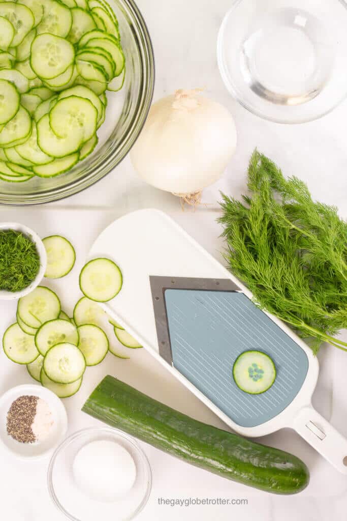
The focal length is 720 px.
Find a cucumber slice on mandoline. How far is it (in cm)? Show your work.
Location: (100, 280)
Opposite edges: (95, 301), (106, 258)
Apparent size = √((106 - 95)² + (301 - 258)²) = 44 px
True size ≈ 4.3 cm
Depth = focal length × true size / apparent size = 720 × 4.3 / 44 = 70.4 cm
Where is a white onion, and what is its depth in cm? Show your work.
Location: (185, 143)
Opposite edges: (148, 182), (220, 105)
Apparent size = √((220 - 148)² + (182 - 105)²) = 105 px
True size ≈ 9.6 cm
Depth = focal length × true size / apparent size = 720 × 9.6 / 105 = 65.8 cm
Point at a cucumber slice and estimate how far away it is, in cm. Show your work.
Location: (73, 118)
Opposite edges: (49, 116), (96, 121)
Apparent size = √((96 - 49)² + (121 - 116)²) = 47 px
True size ≈ 3.7 cm
Depth = focal length × true size / apparent size = 720 × 3.7 / 47 = 56.7 cm
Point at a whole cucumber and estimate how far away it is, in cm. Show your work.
Location: (196, 439)
Opposite edges: (90, 396), (305, 486)
Apparent size = √((305 - 90)² + (486 - 396)²) = 233 px
True size ≈ 22.2 cm
Depth = focal length × true size / apparent size = 720 × 22.2 / 233 = 68.6 cm
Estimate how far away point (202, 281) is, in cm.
70.3
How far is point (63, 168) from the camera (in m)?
0.58
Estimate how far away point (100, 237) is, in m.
0.70
